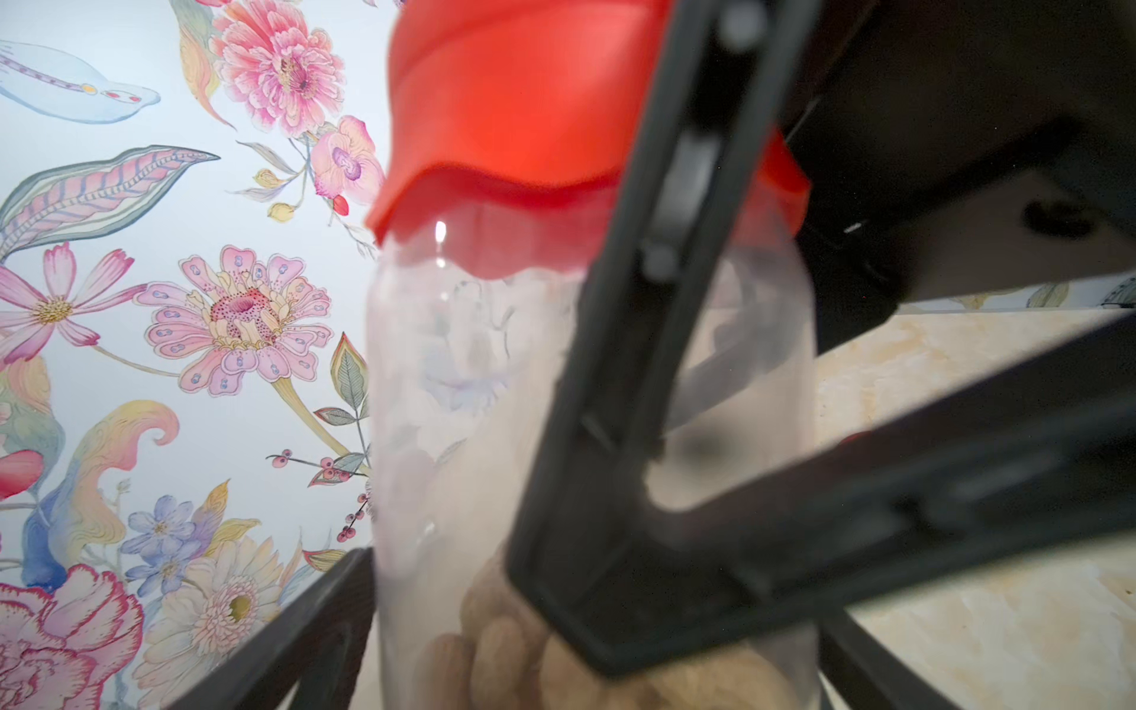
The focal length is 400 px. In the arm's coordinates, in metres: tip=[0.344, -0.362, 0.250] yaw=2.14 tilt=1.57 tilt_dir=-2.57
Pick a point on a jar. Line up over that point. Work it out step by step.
Jar: pixel (466, 399)
Spot straight below the gripper: (563, 570)
Offset right in the image ≈ 0.001 m
Offset up in the image ≈ -0.003 m
Image right, in the arm's axes = (cos(yaw), sin(yaw)) = (cos(2.14), sin(2.14)) = (-0.539, 0.842)
Image up, in the arm's axes = (-sin(yaw), cos(yaw)) = (-0.842, -0.539)
Move = offset right × image right + offset up × image up = 0.001 × (-0.539, 0.842) + (-0.003) × (-0.842, -0.539) = (0.002, 0.002) m
New position = tip + move = (0.344, -0.362) + (0.002, 0.002) = (0.346, -0.360) m
Length of the move = √(0.002² + 0.002²) = 0.003 m
Lined up already (within 0.02 m)? 0.003 < 0.02, so yes
